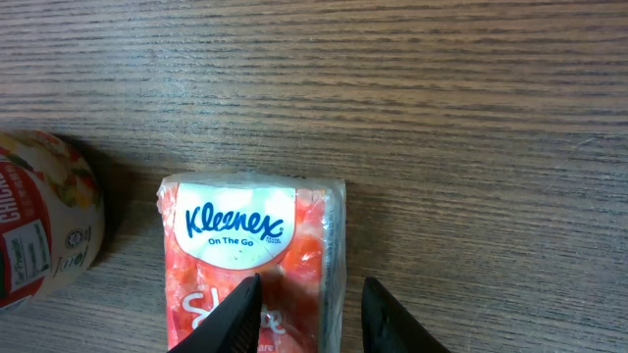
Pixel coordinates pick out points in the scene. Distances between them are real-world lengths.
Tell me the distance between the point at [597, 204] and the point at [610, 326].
38 millimetres

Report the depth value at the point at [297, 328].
91 millimetres

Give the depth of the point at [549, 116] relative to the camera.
93 millimetres

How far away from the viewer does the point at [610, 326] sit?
96 millimetres

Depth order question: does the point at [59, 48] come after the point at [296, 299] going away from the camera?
yes

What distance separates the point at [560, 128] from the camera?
93 millimetres

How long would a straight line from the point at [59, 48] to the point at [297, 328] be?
140 millimetres

